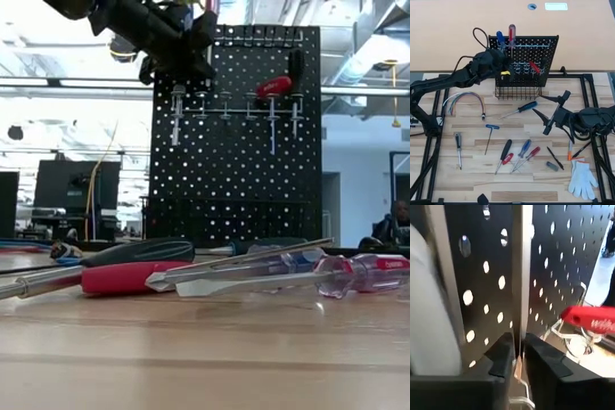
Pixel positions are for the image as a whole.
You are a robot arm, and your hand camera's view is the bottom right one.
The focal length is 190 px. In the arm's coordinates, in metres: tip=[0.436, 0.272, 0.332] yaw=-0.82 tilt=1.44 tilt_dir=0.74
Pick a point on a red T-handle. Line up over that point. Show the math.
Red T-handle: pixel (604, 319)
Going straight down, the gripper lands at: (518, 341)
Error right in the picture ~ 0.083 m
Error up in the picture ~ 0.054 m
Picture right, in the arm's axes = (cos(yaw), sin(yaw)) = (cos(-0.82), sin(-0.82)) = (0.682, -0.731)
Picture up, in the arm's axes = (-sin(yaw), cos(yaw)) = (0.731, 0.682)
Move = error right * picture right + error up * picture up = 0.083 * (0.682, -0.731) + 0.054 * (0.731, 0.682) = (0.096, -0.024) m
Goal = tip + move = (0.436, 0.272) + (0.096, -0.024) = (0.532, 0.248) m
Distance to move = sqrt(0.096**2 + (-0.024)**2) = 0.099 m
Lined up already (within 0.02 m)? 0.099 >= 0.02, so no
